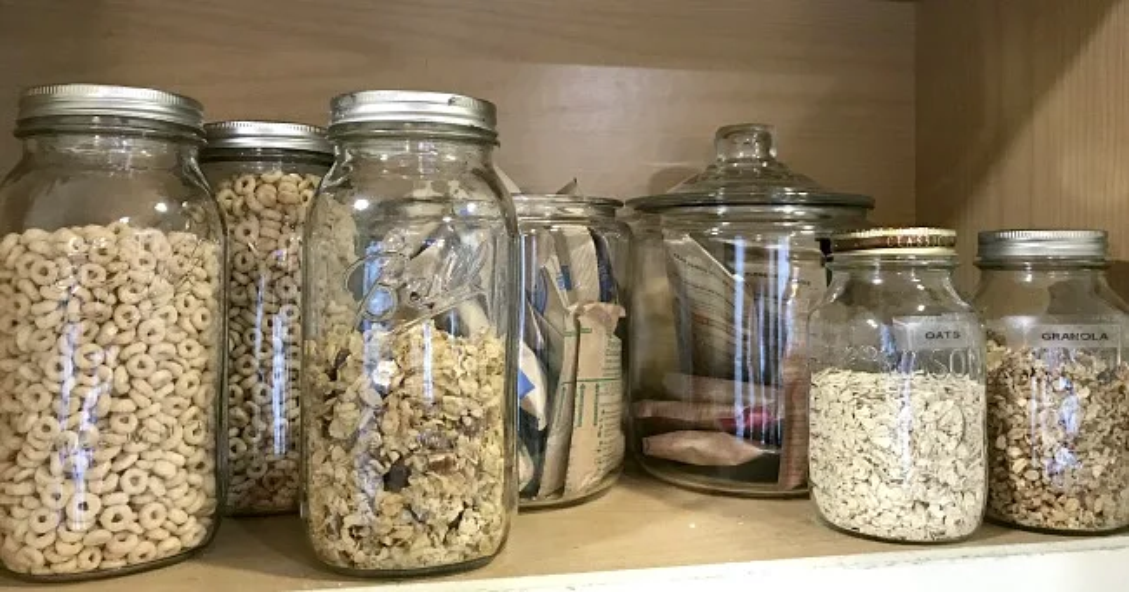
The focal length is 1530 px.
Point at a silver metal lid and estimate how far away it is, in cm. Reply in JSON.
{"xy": [110, 103], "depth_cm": 75.5}
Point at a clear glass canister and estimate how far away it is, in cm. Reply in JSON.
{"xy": [410, 341], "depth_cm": 74.7}
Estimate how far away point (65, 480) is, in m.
0.735
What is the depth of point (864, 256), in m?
0.820
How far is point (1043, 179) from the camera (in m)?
0.960
